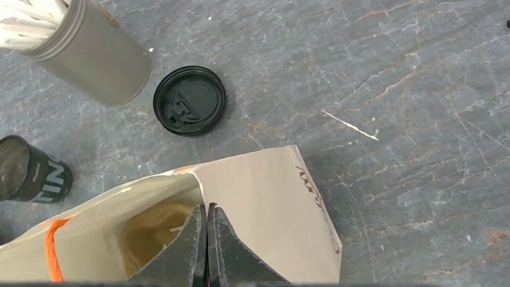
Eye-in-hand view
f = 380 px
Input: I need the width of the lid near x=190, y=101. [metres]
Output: Around 0.094m, I'd say.
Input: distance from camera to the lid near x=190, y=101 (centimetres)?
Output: It's 48.6cm away.
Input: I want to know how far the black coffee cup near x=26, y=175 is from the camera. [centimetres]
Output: That's 46.8cm.
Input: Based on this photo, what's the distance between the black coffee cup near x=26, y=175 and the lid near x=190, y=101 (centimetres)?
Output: The distance is about 22.3cm.
